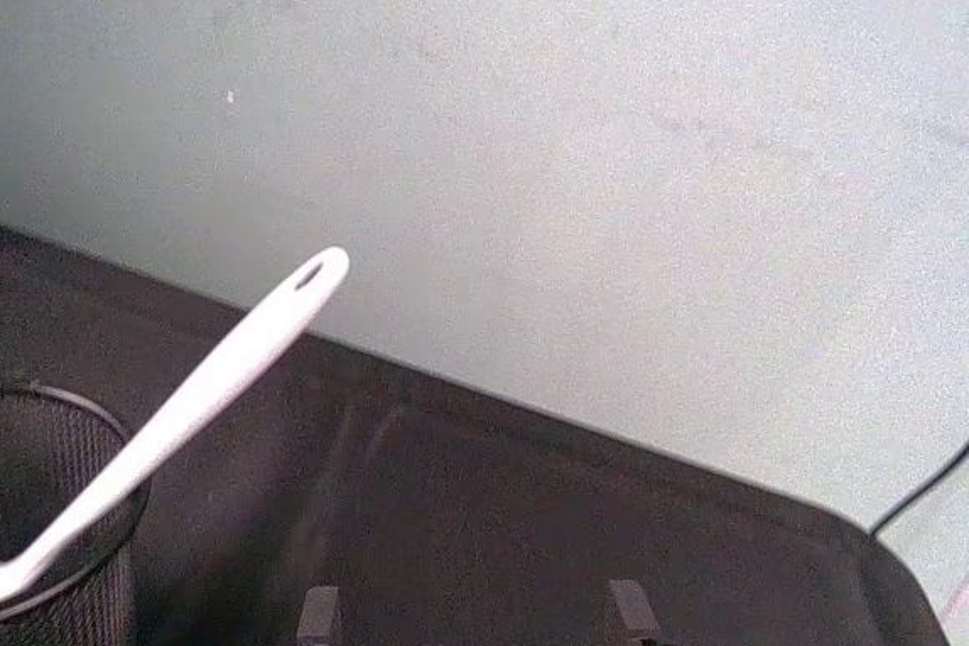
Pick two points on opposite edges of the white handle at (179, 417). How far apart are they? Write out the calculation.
Real size ~ 1.2 cm
Edge pixels: (165, 403), (196, 433)
Size in the image = sqrt((196 - 165)**2 + (433 - 403)**2) = 43 px
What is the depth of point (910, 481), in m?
0.753
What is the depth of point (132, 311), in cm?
40.4
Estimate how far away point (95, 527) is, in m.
0.186
